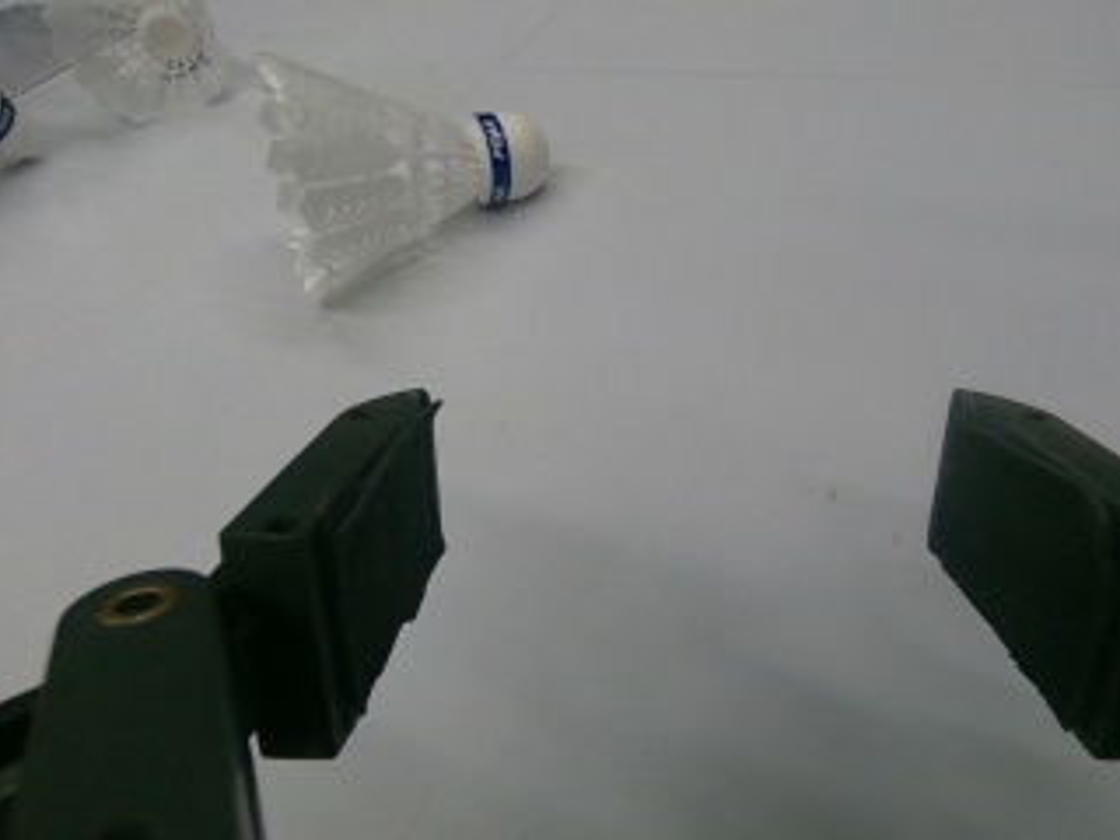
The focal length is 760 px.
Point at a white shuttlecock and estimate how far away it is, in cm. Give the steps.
Position in the image: (383, 166)
Edge pixels: (281, 177), (526, 120)
Apparent size = √((526 − 281)² + (177 − 120)²) = 252 px
Actual size ≈ 7.1 cm
Distance from the camera = focal length × actual size / apparent size = 760 × 7.1 / 252 = 21.4 cm
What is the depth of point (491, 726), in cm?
12.4
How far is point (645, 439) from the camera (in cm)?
16.1
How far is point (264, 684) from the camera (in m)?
0.068
